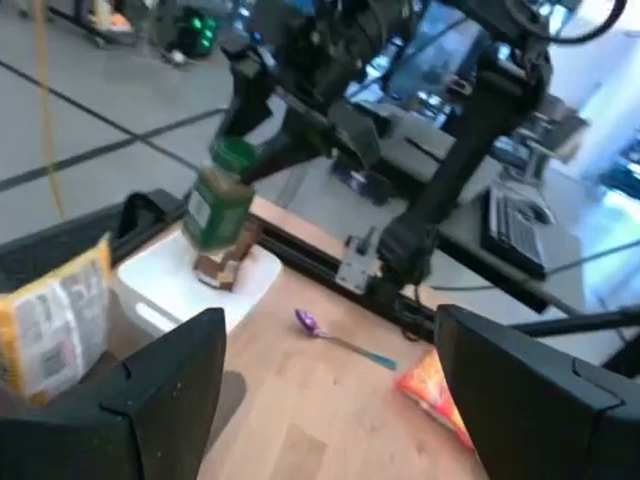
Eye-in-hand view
Prompt: At what distance from the camera does point (x=184, y=52) appear? A rough figure will do. Reply in plain English.
Response: 14 feet from the camera.

Prompt: Could you work out the distance between point (x=184, y=52) and point (x=100, y=27)? A rough figure will do. Reply in plain English.
Response: Best guess: 3 feet.

Prompt: Tell me the distance from the camera to point (x=378, y=206). A rough figure will do. Reply in plain English.
Response: 11 feet from the camera.

